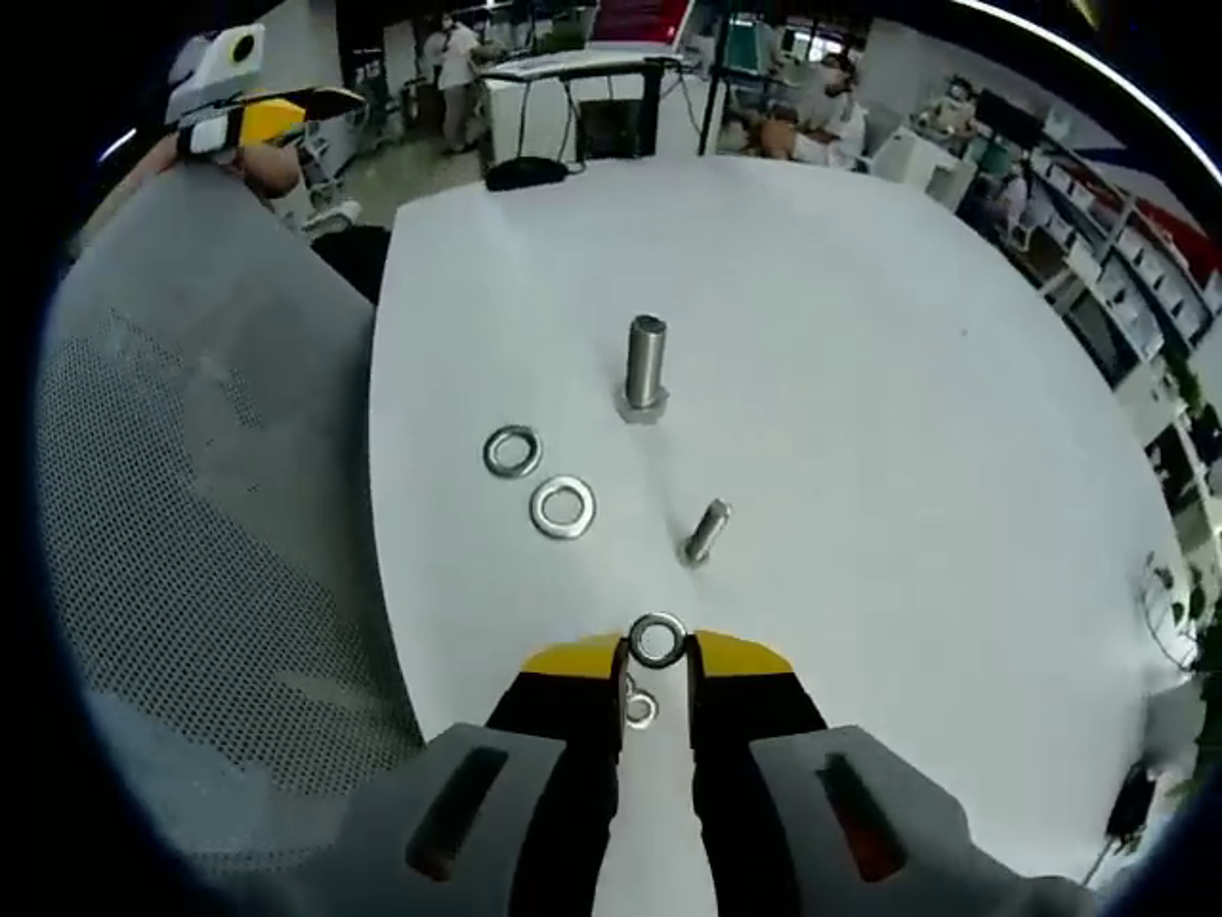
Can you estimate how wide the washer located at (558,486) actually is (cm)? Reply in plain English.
About 3.6 centimeters.
